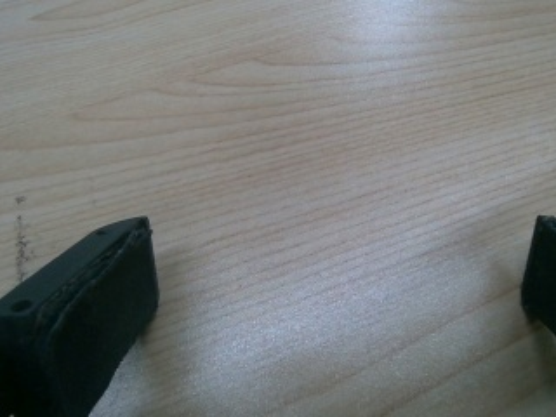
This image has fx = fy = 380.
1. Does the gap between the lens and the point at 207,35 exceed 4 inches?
yes
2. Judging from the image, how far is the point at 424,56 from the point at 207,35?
Roughly 3.1 inches.
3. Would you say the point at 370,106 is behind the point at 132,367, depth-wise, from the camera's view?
yes
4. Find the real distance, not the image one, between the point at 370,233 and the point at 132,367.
2.7 inches or so.
